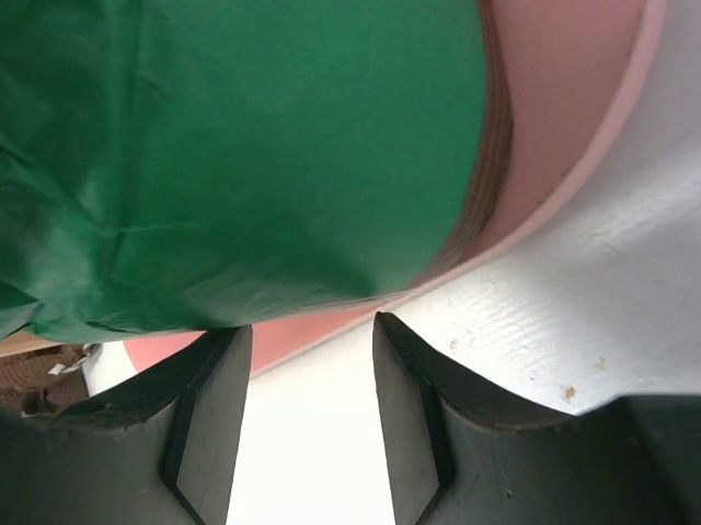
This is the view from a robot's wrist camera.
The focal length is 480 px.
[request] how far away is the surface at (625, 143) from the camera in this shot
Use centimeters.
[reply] 14.9 cm
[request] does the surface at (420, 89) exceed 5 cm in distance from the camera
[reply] yes
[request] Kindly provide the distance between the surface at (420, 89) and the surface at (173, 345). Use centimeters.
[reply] 26.1 cm
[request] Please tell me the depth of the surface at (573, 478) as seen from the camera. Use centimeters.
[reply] 4.0 cm
